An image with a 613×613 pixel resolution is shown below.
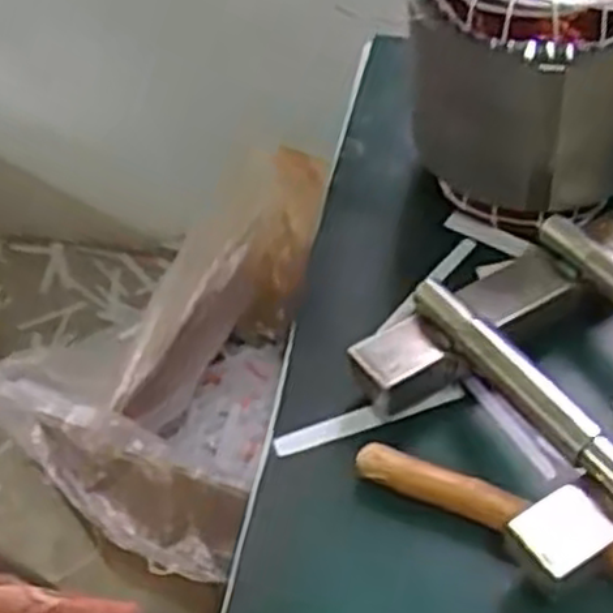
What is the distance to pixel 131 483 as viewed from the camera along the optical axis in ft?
2.901

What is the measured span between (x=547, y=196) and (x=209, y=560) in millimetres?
476

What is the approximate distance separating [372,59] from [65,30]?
0.775m

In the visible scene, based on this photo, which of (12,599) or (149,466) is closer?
(12,599)

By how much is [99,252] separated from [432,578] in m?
1.254

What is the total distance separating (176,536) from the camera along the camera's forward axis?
2.866 ft

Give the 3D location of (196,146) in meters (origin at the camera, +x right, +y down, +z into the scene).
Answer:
(-0.150, -0.220, 1.431)

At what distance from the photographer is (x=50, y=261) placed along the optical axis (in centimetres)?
164.5

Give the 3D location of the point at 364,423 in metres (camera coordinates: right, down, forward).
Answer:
(0.032, 0.066, 0.535)

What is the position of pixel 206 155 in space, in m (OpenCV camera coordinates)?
(-0.137, -0.208, 1.435)

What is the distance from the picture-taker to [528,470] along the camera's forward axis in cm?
51.5

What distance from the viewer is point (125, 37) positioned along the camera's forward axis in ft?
4.566

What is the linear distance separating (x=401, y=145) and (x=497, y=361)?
0.244 meters

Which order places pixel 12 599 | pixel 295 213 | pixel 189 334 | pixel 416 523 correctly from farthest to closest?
1. pixel 295 213
2. pixel 189 334
3. pixel 12 599
4. pixel 416 523

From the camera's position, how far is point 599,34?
51.6cm

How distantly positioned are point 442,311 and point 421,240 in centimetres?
11.9

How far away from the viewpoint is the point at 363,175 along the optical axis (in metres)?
0.674

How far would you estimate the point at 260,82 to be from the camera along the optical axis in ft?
4.314

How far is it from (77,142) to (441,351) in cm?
108.8

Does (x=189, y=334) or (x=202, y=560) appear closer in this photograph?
(x=202, y=560)

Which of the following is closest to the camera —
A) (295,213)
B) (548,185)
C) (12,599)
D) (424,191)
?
(548,185)

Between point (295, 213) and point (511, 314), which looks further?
point (295, 213)

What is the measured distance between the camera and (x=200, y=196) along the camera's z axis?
58.17 inches
